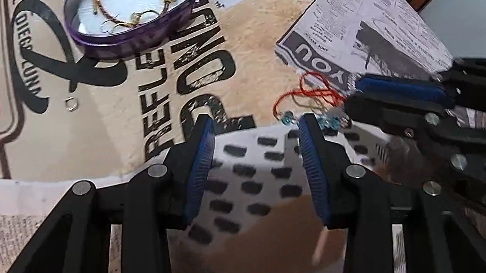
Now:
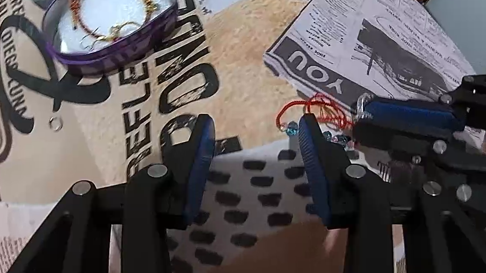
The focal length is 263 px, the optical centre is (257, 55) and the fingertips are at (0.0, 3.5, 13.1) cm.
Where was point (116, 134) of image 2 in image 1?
[133, 114]
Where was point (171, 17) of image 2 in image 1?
[187, 9]
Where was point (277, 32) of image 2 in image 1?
[286, 26]
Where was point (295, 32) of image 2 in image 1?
[300, 27]
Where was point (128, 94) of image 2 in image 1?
[145, 78]
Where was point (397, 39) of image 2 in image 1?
[392, 40]
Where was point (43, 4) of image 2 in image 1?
out of view
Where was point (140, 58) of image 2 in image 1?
[156, 45]
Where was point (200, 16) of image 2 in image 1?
[213, 9]
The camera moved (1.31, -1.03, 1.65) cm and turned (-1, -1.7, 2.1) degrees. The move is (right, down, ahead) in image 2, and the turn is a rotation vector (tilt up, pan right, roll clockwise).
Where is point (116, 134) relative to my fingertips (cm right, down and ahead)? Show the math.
Match in image 1: (133, 114)
Lens distortion: too large to triangulate
Depth by eye ≈ 14.3 cm
Right of the camera ≈ -8.9 cm
Down from the camera ≈ 5.0 cm
Offset = (right, down, depth) - fingertips = (-8.9, 5.0, 14.3) - (0.0, 3.5, 13.1) = (-8.9, 1.5, 1.2) cm
Would the fingertips close on that exact spot? no
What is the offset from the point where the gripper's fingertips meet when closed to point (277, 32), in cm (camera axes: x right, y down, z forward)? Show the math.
Match in image 1: (286, 26)
Lens distortion: small
With the camera's turn undone = (286, 26) rotated by (1, 1.7, -2.1) degrees = (293, 20)
Parallax in x = 293 - 277 = 16 px
Pixels from centre = 293 - 257 = 36 px
Depth = (focal length · move right - pixels from centre · move ahead) / parallax = (263 · 1.31 - 36 · 1.65) / 16 = (344.53 - 59.4) / 16 = 285.13 / 16 = 17.8 cm
Right of the camera = (x - centre x) · depth / focal length = (277 - 257) · 17.8 / 263 = 1.4 cm
Down from the camera = (y - centre y) · depth / focal length = (32 - 55) · 17.8 / 263 = -1.6 cm
Offset = (right, down, depth) - fingertips = (1.4, -1.6, 17.8) - (0.0, 3.5, 13.1) = (1.4, -5.1, 4.7) cm
Would the fingertips close on that exact spot? no
